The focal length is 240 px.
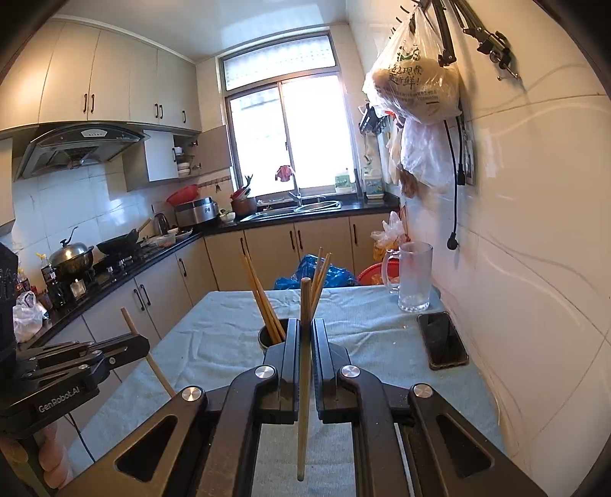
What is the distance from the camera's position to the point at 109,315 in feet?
2.692

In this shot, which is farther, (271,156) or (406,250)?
(271,156)

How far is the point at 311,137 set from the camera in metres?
1.897

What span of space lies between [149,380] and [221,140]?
2.139 m

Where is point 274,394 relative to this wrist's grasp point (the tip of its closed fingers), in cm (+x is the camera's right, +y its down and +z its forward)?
(-1.0, 0.7, -5.9)

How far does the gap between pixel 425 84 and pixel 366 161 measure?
1.396 metres

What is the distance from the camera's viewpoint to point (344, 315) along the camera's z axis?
1.796ft

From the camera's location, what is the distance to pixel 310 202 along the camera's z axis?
1.945 m

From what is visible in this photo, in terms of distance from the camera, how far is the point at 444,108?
0.390 metres

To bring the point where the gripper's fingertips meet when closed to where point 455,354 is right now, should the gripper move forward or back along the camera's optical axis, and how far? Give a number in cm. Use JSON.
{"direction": "forward", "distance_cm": 21.0}

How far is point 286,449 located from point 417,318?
1.254 feet

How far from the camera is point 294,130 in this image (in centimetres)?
189.3

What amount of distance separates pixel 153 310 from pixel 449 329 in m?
1.375

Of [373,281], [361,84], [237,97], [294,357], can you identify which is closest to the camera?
[294,357]

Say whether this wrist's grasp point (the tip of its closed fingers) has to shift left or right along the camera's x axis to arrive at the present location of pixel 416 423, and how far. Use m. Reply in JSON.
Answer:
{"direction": "right", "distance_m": 0.034}

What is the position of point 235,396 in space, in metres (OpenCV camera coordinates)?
(-0.021, 0.043, 0.065)

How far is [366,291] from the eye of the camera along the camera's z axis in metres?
0.635

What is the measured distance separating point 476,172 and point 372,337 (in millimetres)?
482

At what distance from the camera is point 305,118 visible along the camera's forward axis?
1840mm

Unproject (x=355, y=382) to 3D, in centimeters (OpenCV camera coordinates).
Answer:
(1.9, 4.1, 7.2)

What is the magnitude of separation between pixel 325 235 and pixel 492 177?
1.204 m

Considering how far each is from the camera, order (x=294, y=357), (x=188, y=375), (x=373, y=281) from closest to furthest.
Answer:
(x=294, y=357) < (x=188, y=375) < (x=373, y=281)

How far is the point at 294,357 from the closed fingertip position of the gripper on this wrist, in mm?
42

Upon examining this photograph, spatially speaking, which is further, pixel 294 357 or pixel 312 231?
pixel 312 231

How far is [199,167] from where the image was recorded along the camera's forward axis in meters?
2.026

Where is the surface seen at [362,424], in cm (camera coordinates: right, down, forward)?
(1.8, 4.6, 5.4)

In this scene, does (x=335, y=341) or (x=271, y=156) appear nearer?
(x=335, y=341)
